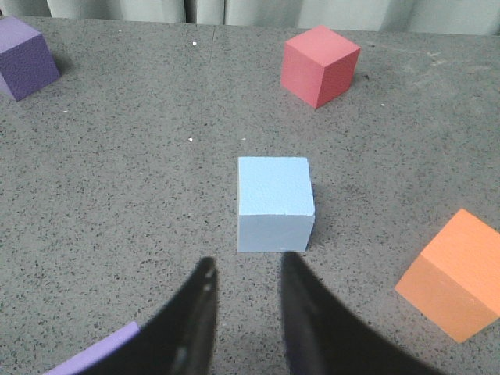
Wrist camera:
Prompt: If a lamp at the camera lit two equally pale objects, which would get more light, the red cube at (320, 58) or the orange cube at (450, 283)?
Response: The orange cube

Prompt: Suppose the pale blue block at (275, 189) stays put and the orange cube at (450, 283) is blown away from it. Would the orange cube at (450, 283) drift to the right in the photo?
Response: Yes

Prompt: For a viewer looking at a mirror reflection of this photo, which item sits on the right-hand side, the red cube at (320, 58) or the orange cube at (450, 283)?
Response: The red cube

